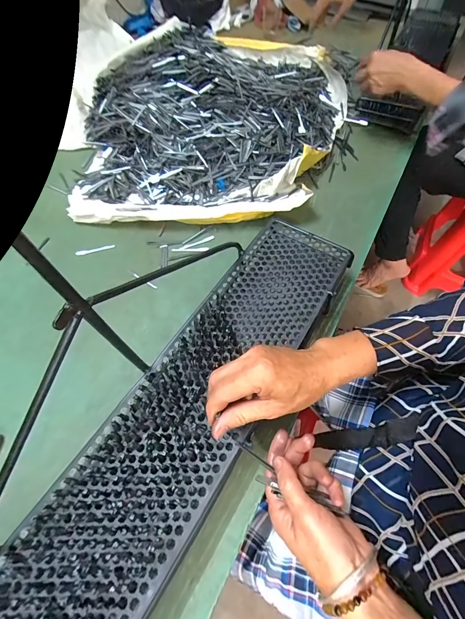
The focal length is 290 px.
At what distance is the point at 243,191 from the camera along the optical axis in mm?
579

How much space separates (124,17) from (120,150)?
2.736ft

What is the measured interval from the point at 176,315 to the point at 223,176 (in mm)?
314

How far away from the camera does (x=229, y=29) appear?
1.037 metres

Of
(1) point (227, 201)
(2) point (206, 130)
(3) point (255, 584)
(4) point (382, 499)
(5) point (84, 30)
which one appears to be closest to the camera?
(4) point (382, 499)

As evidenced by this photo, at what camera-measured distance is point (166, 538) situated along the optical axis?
0.294 metres

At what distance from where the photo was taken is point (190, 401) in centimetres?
35.2

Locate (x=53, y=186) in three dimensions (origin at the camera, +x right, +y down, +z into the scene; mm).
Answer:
(-387, -272, 649)

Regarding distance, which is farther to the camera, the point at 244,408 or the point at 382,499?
the point at 382,499

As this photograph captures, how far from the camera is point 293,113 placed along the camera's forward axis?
63.6 centimetres

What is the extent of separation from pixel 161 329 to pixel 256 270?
17.9 centimetres

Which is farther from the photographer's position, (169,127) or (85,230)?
(169,127)

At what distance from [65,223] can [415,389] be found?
0.668 m

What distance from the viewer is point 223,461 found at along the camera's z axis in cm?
31.9

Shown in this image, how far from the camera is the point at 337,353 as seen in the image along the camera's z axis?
0.936 feet

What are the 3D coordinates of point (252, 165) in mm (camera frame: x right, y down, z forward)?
(44, -307, 594)

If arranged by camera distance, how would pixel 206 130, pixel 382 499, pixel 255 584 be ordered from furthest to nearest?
pixel 206 130, pixel 255 584, pixel 382 499

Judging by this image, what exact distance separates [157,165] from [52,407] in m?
0.487

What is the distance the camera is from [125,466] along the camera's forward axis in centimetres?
32.2

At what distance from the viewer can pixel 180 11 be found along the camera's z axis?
39.00 inches

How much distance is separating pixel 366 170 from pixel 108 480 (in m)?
0.727

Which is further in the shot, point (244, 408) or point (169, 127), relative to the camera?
point (169, 127)

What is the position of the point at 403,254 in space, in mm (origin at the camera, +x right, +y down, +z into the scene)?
(626, -204, 1012)
